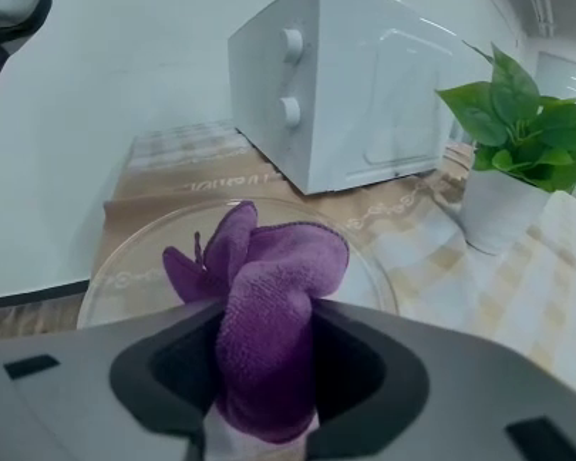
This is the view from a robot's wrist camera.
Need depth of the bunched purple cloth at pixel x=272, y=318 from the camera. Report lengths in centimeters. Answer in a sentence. That's 8.7 cm.
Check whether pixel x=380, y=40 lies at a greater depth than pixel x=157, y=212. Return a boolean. false
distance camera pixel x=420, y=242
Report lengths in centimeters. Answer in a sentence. That's 22.9 cm.
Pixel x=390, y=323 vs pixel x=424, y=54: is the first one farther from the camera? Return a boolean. false
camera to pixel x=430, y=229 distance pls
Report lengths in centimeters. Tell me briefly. Somewhere near 23.6 cm.
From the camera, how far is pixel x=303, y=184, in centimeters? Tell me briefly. Estimated at 26.0 cm.
